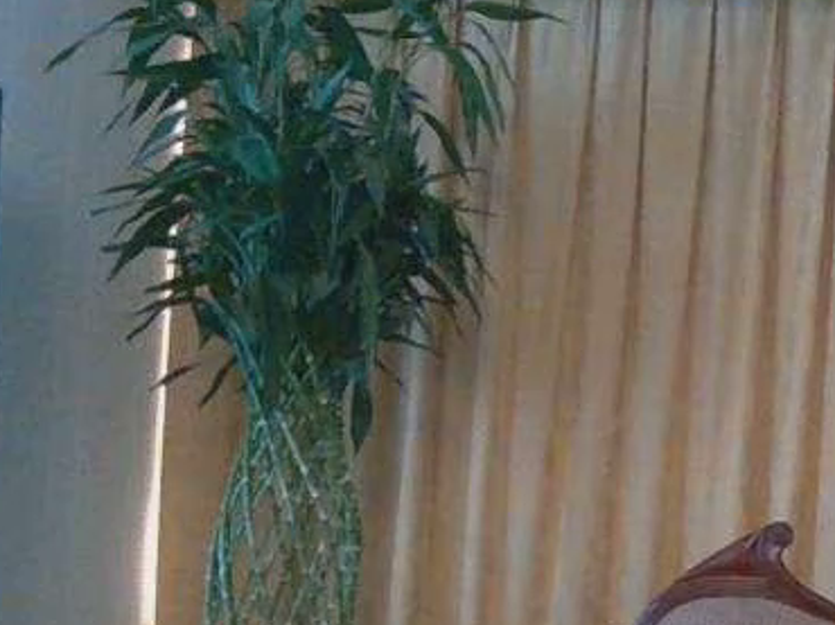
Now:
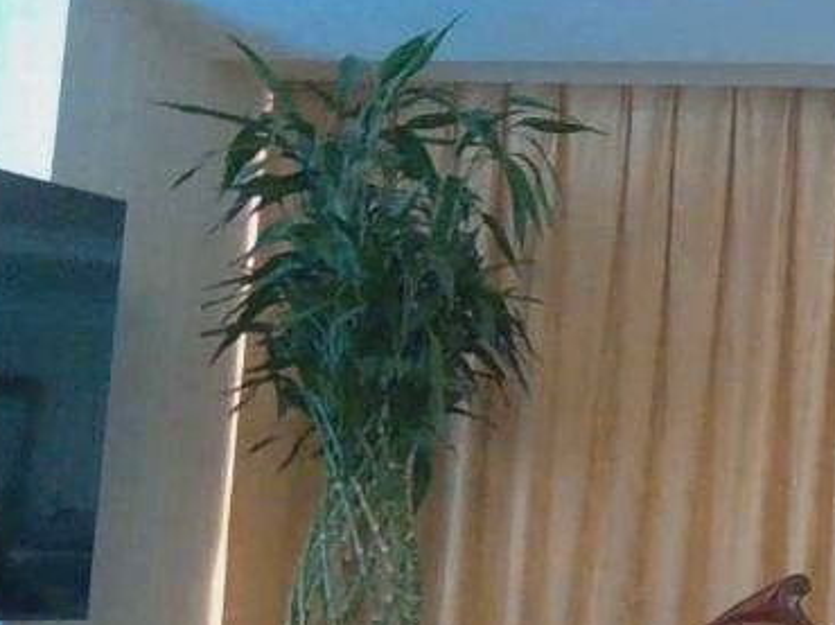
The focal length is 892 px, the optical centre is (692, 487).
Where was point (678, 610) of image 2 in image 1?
[650, 561]
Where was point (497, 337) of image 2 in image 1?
[443, 255]
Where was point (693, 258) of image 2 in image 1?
[669, 172]
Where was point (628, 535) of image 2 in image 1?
[597, 479]
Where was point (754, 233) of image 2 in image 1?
[737, 144]
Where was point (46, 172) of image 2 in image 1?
out of view
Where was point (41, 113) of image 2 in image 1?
out of view
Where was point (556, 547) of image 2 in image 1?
[518, 492]
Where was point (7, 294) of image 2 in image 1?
out of view
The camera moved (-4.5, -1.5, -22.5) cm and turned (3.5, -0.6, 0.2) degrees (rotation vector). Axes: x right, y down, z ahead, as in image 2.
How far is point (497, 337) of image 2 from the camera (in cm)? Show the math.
Match in image 1: (443, 255)
Lens distortion: small
Without the rotation = (443, 255) rotated by (-3.5, 0.6, -0.2) degrees = (456, 314)
Disparity in x = 456 - 497 = -41 px
Pixels from centre = 456 - 692 = -236 px
Depth = (focal length * move right - pixels from centre * move ahead) / disparity = (892 * (-4.5) - (-236) * (-22.5)) / (-41) = (-4014 - 5310) / (-41) = -9324 / (-41) = 227.4 cm
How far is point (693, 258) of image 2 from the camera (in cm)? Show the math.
Match in image 1: (669, 172)
Lens distortion: small
Without the rotation = (669, 172) rotated by (-3.5, 0.6, -0.2) degrees = (678, 232)
Disparity in y = 232 - 258 = -26 px
Pixels from centre = 232 - 487 = -255 px
Depth = (focal length * move down - pixels from centre * move ahead) / disparity = (892 * (-1.5) - (-255) * (-22.5)) / (-26) = (-1338 - 5737.5) / (-26) = -7075.5 / (-26) = 272.1 cm
